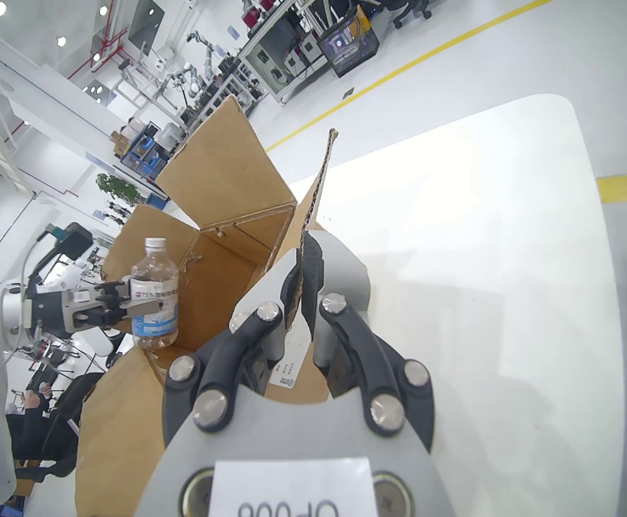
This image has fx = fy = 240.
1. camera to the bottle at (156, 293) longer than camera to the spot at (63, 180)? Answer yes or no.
no
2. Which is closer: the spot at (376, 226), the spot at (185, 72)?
The spot at (376, 226), I think.
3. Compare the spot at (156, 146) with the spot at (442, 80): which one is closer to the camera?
The spot at (442, 80) is nearer.
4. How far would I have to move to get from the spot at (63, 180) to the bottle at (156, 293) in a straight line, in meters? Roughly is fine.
Looks like 7.6 m.
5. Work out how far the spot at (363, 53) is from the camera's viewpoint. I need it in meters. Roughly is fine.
The depth is 2.2 m.
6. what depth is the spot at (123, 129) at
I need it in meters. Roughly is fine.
The spot at (123, 129) sits about 4.6 m away.
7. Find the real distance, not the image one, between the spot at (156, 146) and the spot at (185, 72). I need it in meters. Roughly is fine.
About 1.6 m.
